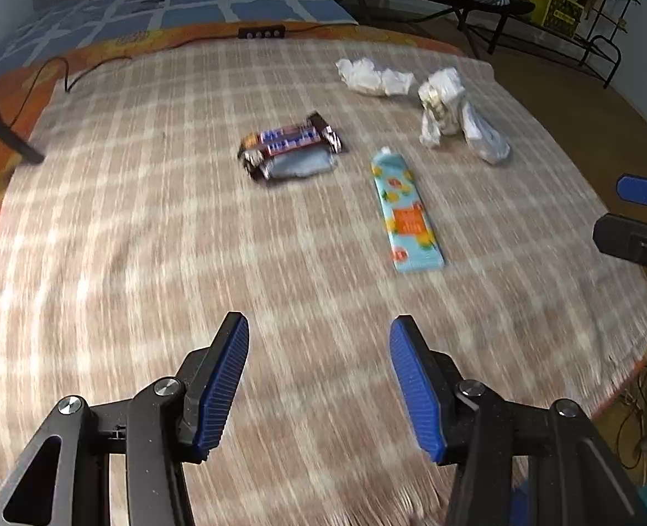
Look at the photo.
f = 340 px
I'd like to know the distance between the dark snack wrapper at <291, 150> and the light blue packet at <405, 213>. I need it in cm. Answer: 10 cm.
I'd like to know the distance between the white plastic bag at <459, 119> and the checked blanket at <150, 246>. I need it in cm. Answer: 30 cm.
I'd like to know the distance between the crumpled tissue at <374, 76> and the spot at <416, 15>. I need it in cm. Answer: 174 cm.
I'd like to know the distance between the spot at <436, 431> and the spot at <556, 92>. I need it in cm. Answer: 200 cm.
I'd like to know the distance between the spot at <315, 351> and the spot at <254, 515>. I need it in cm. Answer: 10 cm.
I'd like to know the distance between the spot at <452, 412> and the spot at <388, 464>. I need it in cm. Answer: 12 cm.
